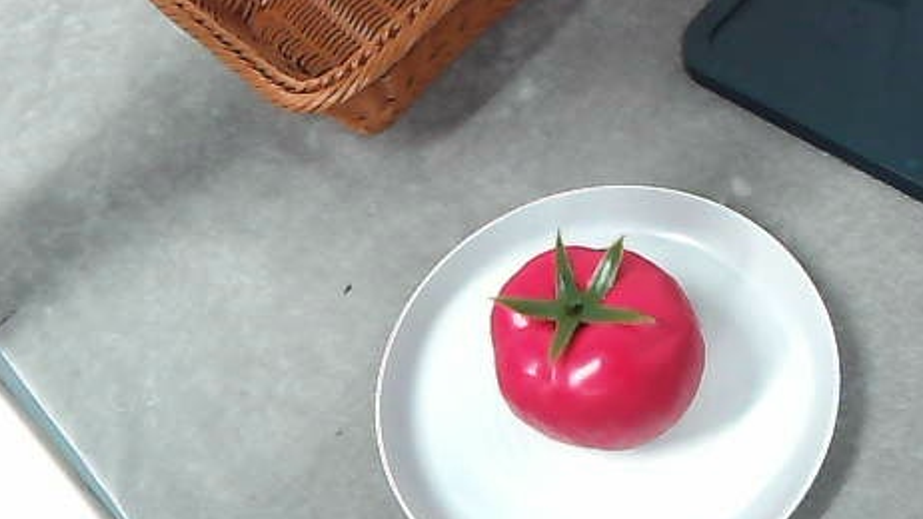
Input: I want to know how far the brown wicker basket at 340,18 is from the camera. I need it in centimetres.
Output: approx. 51 centimetres
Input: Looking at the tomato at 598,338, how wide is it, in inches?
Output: approx. 3 inches
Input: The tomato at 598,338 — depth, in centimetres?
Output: approx. 32 centimetres
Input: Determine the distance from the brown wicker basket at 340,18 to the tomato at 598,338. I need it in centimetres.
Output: approx. 29 centimetres
